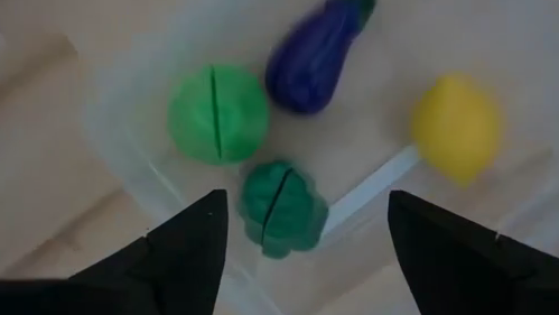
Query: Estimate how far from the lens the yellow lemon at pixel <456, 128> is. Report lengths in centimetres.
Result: 17.6 cm
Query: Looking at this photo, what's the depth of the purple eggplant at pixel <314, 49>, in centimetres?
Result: 16.7 cm
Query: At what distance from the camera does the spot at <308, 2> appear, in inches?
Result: 7.7 in
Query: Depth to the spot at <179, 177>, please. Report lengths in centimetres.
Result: 20.8 cm
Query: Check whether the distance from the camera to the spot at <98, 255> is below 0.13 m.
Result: No
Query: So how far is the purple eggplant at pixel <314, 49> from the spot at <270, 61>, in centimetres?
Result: 2.3 cm
